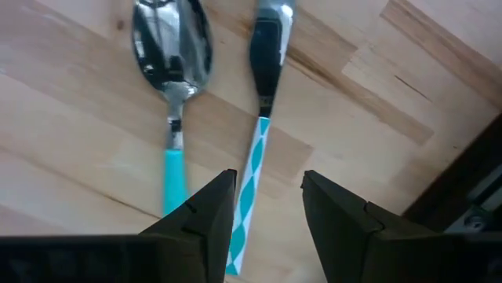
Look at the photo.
1. Where is the spoon seen at (x=171, y=32) left-right relative to the gripper fingers, and how far?
Options: 4.6 cm to the left | 4.6 cm to the right
4.6 cm to the left
2. Where is the teal-and-white striped utensil handle seen at (x=243, y=215) left-right relative to the gripper fingers, and how far?
1.5 cm to the left
3. Where is the knife left-right relative to the gripper fingers, and how far?
0.3 cm to the left
4. In camera terms, does the TCP go up or down to point at the knife?
Options: down | up
up
